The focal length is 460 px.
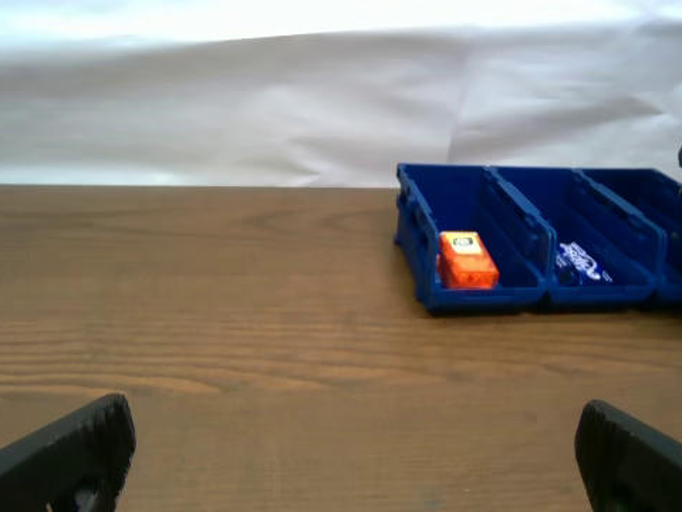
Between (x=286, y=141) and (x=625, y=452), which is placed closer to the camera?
(x=625, y=452)

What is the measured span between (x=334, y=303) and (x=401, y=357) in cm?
8.4

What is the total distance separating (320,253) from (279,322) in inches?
4.60

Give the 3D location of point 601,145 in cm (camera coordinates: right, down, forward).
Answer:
(35.9, -15.1, 62.7)

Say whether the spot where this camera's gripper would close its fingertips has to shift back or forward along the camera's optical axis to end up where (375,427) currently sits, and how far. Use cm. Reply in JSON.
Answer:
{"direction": "forward", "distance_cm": 20.5}

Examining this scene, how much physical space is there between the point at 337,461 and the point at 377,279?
200 mm

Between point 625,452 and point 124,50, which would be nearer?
point 625,452

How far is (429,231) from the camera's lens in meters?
0.38

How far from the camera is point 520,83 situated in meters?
0.57

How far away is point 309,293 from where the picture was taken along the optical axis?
0.42m

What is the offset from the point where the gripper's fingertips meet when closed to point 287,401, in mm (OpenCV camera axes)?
(-38, 64, 219)

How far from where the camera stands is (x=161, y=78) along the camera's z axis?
1.764 ft

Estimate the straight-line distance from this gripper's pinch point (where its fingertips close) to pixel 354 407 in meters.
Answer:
0.23

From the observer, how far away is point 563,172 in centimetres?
49.6

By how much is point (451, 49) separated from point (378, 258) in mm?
267

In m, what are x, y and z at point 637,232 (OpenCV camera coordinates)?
(0.262, -0.021, 0.402)

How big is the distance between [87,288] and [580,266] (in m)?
0.45

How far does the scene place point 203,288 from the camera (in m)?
0.42

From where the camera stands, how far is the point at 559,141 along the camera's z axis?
0.62 metres

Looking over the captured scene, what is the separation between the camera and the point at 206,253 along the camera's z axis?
18.61 inches

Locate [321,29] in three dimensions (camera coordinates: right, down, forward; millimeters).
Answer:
(-21, -256, 519)

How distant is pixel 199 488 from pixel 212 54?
17.91 inches

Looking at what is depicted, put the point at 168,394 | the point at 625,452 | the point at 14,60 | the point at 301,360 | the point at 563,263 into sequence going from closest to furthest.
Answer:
the point at 625,452, the point at 168,394, the point at 301,360, the point at 563,263, the point at 14,60

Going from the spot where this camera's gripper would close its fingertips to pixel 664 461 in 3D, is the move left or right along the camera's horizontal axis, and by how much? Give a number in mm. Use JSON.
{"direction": "right", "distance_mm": 47}

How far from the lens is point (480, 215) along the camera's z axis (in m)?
0.48

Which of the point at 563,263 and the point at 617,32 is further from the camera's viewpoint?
the point at 617,32

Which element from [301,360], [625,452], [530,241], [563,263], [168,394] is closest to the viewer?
[625,452]
